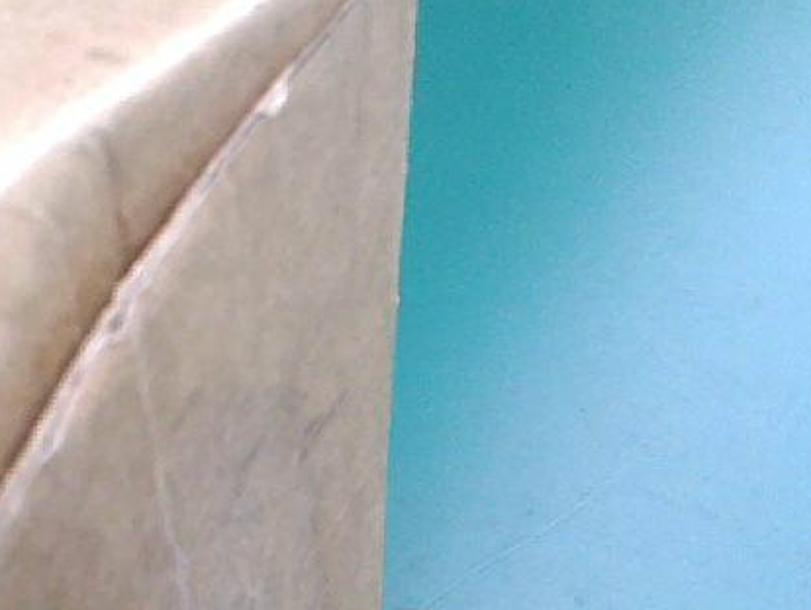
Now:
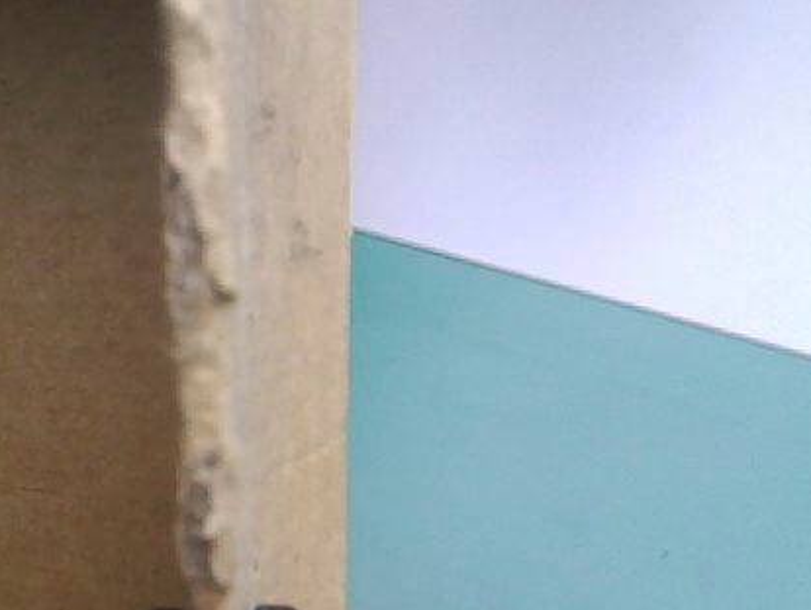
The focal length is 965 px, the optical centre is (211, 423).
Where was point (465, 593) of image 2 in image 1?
[756, 286]
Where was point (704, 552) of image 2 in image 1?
out of view
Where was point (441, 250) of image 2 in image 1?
out of view
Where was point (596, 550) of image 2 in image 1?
out of view
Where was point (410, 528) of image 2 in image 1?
[675, 202]
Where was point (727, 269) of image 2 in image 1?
out of view
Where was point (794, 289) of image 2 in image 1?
out of view
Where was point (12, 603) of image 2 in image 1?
out of view
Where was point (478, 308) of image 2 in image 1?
out of view
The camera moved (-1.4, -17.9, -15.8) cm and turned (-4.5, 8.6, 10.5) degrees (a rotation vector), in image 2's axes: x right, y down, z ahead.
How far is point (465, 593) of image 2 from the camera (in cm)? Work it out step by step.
Same point in image 1: (756, 286)
Lens distortion: small
Without the rotation = (756, 286) rotated by (4.5, -8.6, -10.5) degrees = (549, 140)
Shift in y = 140 - 593 = -453 px
Pixels from centre = 140 - 423 = -283 px
Depth = (focal length * move down - pixels from centre * move ahead) / shift = (965 * (-17.9) - (-283) * (-15.8)) / (-453) = (-17273.5 - 4471.4) / (-453) = -21744.9 / (-453) = 48.0 cm
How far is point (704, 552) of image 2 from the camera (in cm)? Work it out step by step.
Same point in image 1: out of view, so can't triangulate
Depth ≈ 47.8 cm
